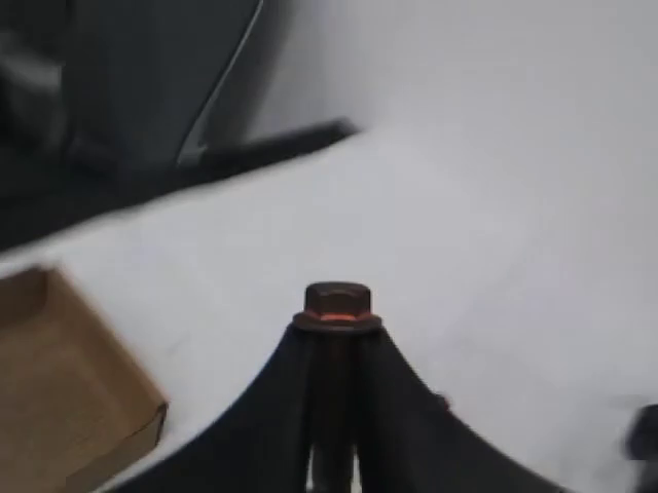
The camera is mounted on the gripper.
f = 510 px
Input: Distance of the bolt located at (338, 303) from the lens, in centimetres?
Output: 11.2 centimetres
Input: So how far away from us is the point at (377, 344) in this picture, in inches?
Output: 4.1 inches
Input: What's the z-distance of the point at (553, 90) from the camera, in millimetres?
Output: 555 millimetres
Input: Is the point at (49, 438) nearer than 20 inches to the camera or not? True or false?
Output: True
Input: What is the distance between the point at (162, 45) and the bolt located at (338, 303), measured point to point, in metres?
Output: 0.806 metres
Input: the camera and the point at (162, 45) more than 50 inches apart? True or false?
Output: False
